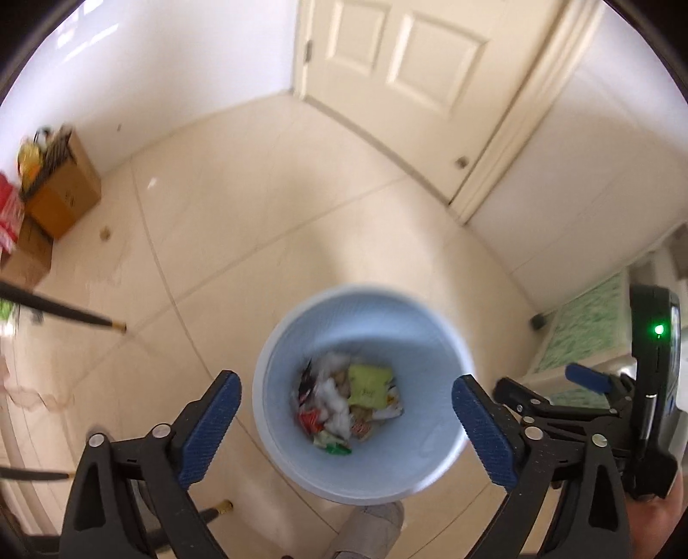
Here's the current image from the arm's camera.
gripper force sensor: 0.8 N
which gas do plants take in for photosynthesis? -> carbon dioxide
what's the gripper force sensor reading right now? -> 0.8 N
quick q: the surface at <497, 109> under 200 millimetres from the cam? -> No
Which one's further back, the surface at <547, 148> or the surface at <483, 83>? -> The surface at <483, 83>
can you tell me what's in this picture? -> a black gripper with blue pads is held over a pale blue round bin with some trash in it, on a tiled floor near a closed panelled door, with some boxes off to the left.
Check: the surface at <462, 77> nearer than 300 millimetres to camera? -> No
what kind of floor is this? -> shiny beige tile
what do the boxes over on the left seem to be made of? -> they look like they're made of cardboard.
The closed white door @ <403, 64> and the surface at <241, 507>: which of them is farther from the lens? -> The closed white door @ <403, 64>
